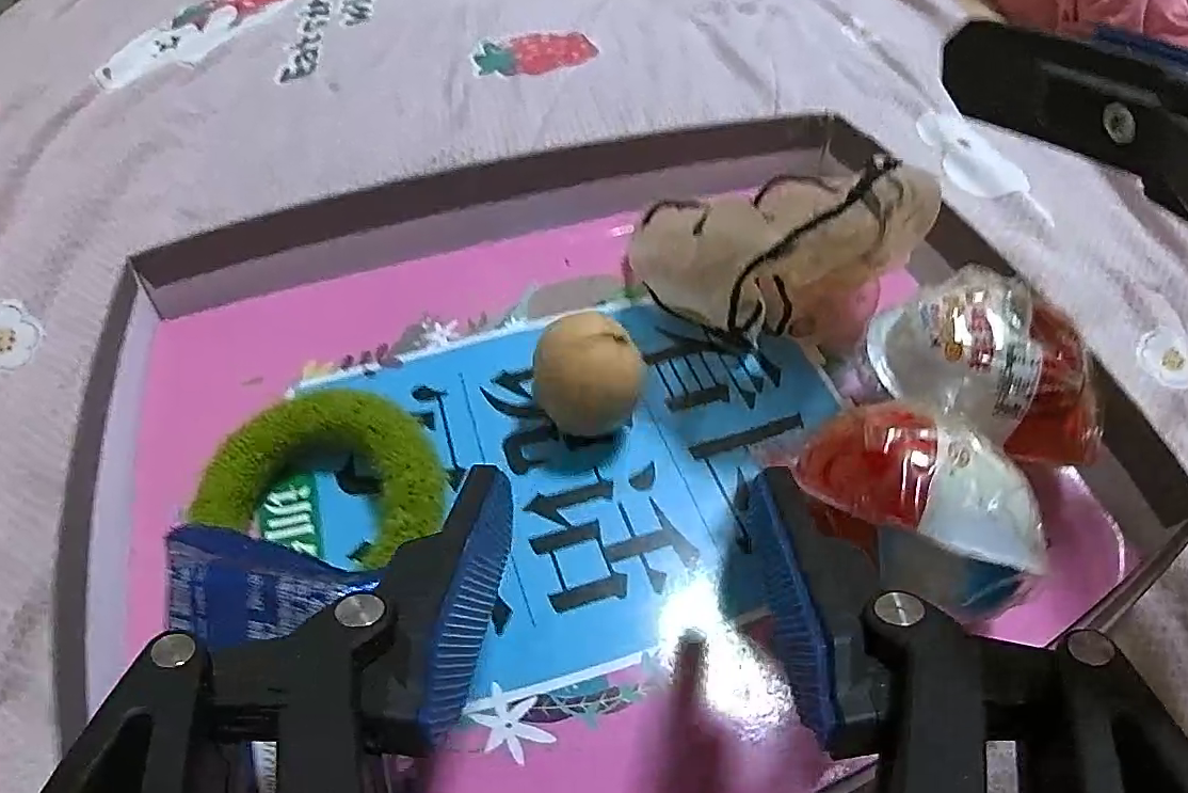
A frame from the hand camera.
Would turning the camera to the right make the box at (113, 350) drift toward the edge of the frame?
(a) no
(b) yes
b
Is the box at (113, 350) closer to the image's right edge than to its left edge?
(a) no
(b) yes
a
